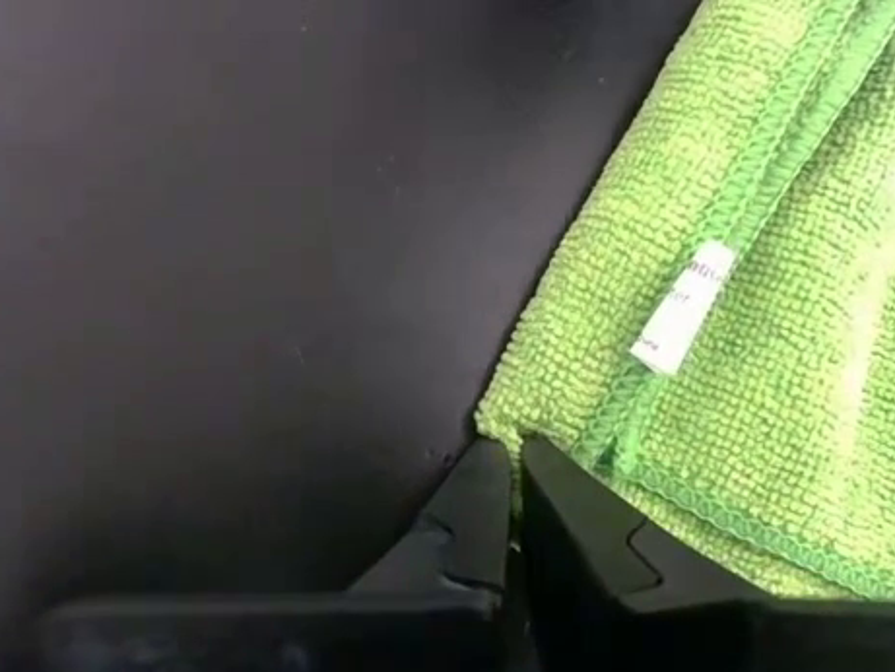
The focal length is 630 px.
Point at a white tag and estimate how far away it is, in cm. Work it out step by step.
Position in the image: (670, 333)
Endpoints: (650, 367), (717, 242)
Apparent span = √((717 − 650)² + (367 − 242)²) = 142 px
Physical span ≈ 2.2 cm
Depth = focal length × physical span / apparent span = 630 × 2.2 / 142 = 9.8 cm
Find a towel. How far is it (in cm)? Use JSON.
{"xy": [847, 453], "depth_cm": 10.1}
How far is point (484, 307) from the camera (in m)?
0.099
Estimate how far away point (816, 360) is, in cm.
10.1
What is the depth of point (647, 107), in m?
0.107
